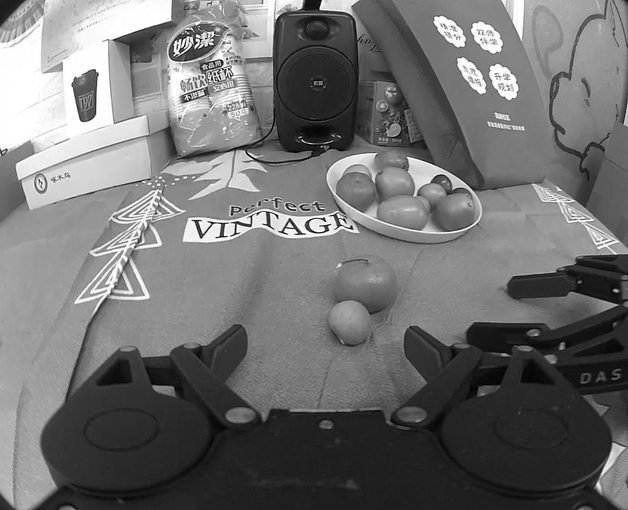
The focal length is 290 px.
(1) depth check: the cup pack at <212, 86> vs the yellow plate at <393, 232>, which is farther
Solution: the cup pack
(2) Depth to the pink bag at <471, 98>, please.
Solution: 35.0 centimetres
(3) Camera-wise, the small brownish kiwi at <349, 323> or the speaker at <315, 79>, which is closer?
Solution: the small brownish kiwi
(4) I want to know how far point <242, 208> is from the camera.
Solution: 29.8 centimetres
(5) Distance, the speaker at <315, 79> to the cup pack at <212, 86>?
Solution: 16.1 centimetres
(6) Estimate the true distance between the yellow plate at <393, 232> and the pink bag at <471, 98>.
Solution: 28.1 centimetres
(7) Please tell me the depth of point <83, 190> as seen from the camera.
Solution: 32.5 centimetres
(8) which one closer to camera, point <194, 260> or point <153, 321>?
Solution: point <153, 321>
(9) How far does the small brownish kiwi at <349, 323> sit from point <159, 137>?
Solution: 39.4 centimetres
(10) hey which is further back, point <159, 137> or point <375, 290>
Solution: point <159, 137>
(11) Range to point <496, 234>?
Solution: 28.2 centimetres
